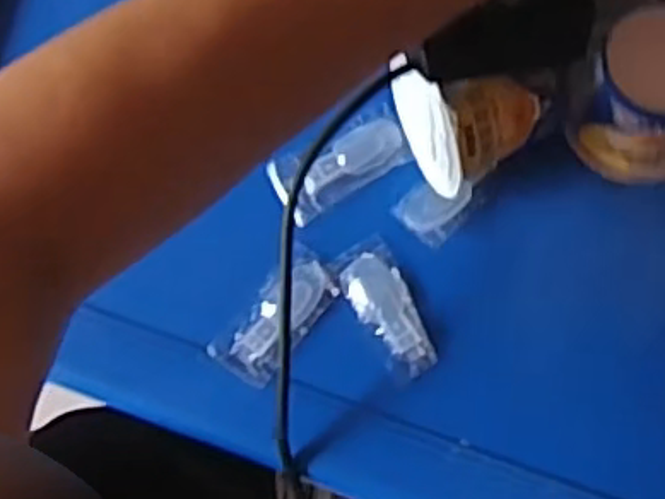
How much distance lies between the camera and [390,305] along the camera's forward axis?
0.441 meters

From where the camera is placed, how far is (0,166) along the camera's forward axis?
26.8 cm

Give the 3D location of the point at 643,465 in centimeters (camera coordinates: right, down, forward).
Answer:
(13.8, 9.6, 41.7)

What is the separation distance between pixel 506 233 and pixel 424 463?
11.2 cm

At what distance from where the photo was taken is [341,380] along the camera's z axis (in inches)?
17.37

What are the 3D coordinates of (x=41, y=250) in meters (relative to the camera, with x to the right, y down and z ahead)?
(-0.081, 0.001, 0.274)

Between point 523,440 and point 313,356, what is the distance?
0.103 metres

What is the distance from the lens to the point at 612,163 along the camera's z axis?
43.4 centimetres

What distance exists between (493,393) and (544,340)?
3.4 centimetres

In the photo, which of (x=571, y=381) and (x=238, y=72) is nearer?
(x=238, y=72)

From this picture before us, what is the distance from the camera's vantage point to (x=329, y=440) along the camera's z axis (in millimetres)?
430

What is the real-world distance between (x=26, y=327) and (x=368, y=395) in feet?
0.641

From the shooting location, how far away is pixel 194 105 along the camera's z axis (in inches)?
11.44

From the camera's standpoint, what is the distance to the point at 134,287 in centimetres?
46.7

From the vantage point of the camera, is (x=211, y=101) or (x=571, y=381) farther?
(x=571, y=381)

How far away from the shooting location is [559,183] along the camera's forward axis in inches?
17.45

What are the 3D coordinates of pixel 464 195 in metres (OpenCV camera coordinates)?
(0.060, -0.024, 0.440)

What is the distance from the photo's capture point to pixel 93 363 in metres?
0.473

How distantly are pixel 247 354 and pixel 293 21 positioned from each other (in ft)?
0.630

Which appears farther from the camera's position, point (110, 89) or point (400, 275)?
point (400, 275)

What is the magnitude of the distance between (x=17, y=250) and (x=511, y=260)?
0.240 metres
